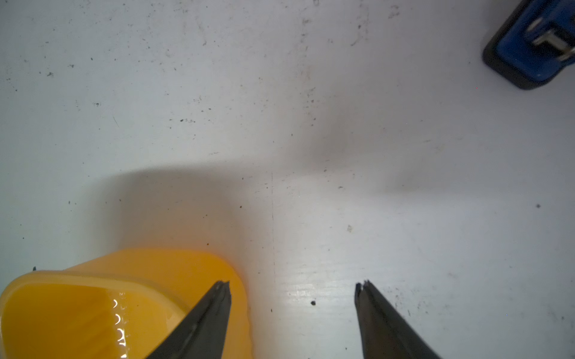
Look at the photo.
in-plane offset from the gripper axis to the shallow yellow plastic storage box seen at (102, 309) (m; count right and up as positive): -0.173, -0.097
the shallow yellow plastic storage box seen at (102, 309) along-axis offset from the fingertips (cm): 5.2
